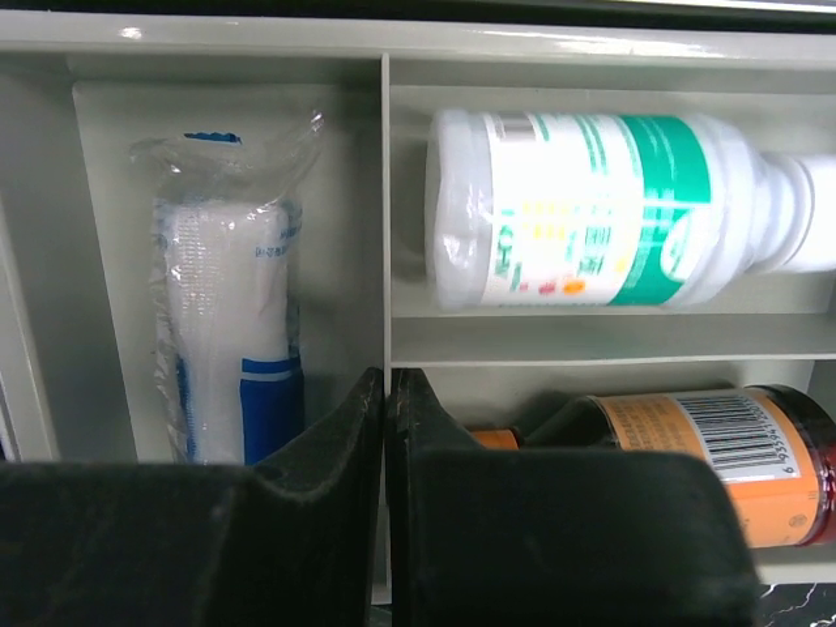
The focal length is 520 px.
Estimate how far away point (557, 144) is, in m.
0.107
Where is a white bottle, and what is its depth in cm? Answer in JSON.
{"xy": [555, 209], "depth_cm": 10.7}
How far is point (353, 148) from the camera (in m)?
0.138
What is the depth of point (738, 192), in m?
0.115
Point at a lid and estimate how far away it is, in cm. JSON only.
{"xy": [814, 255], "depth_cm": 13.4}
